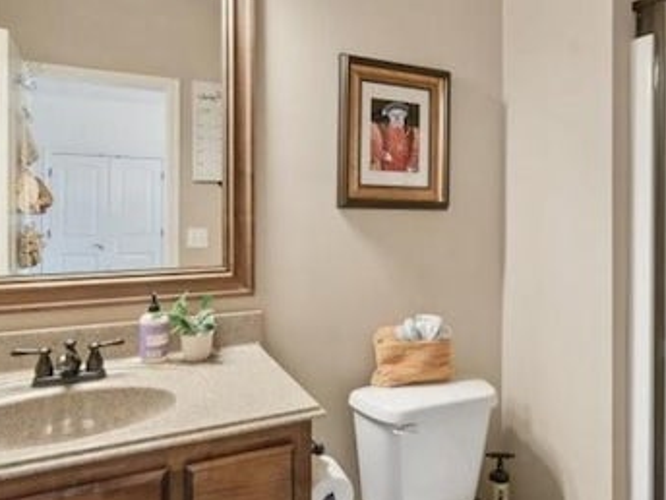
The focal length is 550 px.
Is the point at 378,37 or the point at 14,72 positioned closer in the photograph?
the point at 14,72

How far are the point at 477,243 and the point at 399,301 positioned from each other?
364mm

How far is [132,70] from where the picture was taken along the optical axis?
154 centimetres

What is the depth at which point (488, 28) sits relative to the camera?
1.90 m

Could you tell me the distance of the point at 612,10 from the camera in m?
1.48

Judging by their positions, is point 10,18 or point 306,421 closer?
point 306,421

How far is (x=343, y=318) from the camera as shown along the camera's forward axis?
1.76m

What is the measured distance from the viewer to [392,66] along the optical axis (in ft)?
5.74

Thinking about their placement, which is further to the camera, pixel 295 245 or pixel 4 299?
pixel 295 245

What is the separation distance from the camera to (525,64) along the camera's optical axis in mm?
1822

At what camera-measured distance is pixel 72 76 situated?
1486mm

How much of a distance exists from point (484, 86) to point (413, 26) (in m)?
0.34

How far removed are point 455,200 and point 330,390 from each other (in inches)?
29.9

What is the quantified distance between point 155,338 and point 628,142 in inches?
55.3

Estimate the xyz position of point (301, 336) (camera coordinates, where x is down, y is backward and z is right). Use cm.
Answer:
(26, -171, -9)

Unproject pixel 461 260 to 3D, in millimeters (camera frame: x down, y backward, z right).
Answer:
(35, -1906, 461)

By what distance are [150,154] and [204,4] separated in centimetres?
45

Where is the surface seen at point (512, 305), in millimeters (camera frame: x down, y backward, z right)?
(196, -1930, 650)

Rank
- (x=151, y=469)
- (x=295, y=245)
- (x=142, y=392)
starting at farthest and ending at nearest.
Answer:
(x=295, y=245) → (x=142, y=392) → (x=151, y=469)

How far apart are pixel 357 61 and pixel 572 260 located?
2.99 ft

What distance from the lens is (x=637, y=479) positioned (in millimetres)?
1536

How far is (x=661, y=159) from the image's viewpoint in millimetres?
1472

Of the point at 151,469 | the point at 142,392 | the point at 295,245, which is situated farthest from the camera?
the point at 295,245
